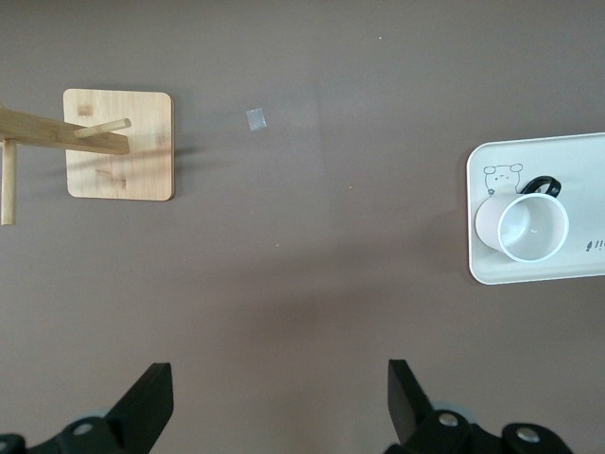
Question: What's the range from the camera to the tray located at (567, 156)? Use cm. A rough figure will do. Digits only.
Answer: 55

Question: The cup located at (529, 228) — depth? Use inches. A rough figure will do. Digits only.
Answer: 22

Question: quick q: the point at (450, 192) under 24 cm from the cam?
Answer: no

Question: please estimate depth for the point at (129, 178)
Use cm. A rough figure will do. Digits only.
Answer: 56

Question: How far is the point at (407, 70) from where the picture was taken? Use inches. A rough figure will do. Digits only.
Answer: 21

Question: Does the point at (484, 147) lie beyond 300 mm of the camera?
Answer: yes

